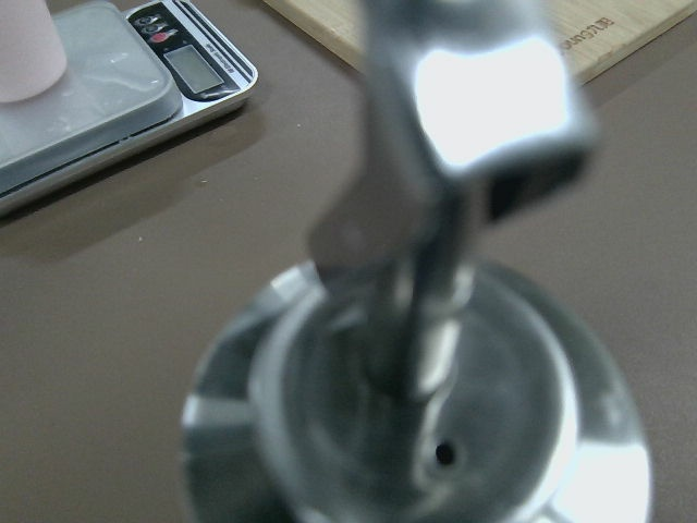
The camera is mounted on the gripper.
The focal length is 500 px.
From this vantage point, how far off is the spot at column 108, row 174? Answer in meters.
The depth is 0.315 m.
Let me check the distance from the spot at column 488, row 323 to the spot at column 121, row 497. Answer in meters.
Approximately 0.165 m.
distance from camera to the spot at column 77, row 505? Answer in meters.
It's 0.206 m away.
How far away from the viewer does the spot at column 459, row 100 sit? Answer in meters.
Looks like 0.117 m.
